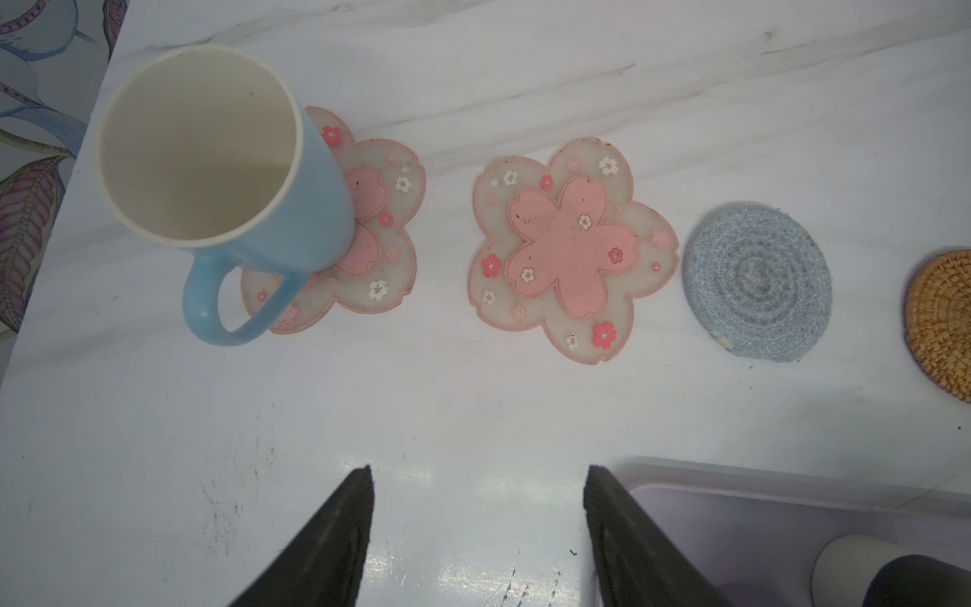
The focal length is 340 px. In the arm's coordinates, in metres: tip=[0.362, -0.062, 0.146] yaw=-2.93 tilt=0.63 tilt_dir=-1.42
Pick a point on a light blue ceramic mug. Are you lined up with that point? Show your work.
Light blue ceramic mug: pixel (220, 171)
Where the gripper would land if lowered straight down: (473, 411)
Offset right in the picture ≈ -0.140 m
Offset up in the picture ≈ 0.129 m
Picture right, in the arm's axes = (cos(yaw), sin(yaw)) = (cos(-2.93), sin(-2.93)) = (-0.978, -0.210)
Picture up, in the arm's axes = (-sin(yaw), cos(yaw)) = (0.210, -0.978)
Move = offset right × picture right + offset up × picture up = -0.140 × (-0.978, -0.210) + 0.129 × (0.210, -0.978) = (0.164, -0.097) m
Goal = tip + move = (0.362, -0.062) + (0.164, -0.097) = (0.526, -0.159) m
Length of the move = √(0.164² + (-0.097)²) = 0.191 m
Lined up (within 0.02 m)? 0.191 ≥ 0.02, so no
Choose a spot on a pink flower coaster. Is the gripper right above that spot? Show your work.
Pink flower coaster: pixel (578, 251)
Where the gripper would land if lowered straight down: (473, 411)
Offset right in the picture ≈ 0.076 m
Offset up in the picture ≈ 0.103 m
Picture right, in the arm's axes = (cos(yaw), sin(yaw)) = (cos(-2.93), sin(-2.93)) = (-0.978, -0.210)
Picture up, in the arm's axes = (-sin(yaw), cos(yaw)) = (0.210, -0.978)
Move = offset right × picture right + offset up × picture up = 0.076 × (-0.978, -0.210) + 0.103 × (0.210, -0.978) = (-0.053, -0.117) m
Goal = tip + move = (0.362, -0.062) + (-0.053, -0.117) = (0.309, -0.179) m
Length of the move = √((-0.053)² + (-0.117)²) = 0.128 m
Lined up (within 0.02 m)? 0.128 ≥ 0.02, so no
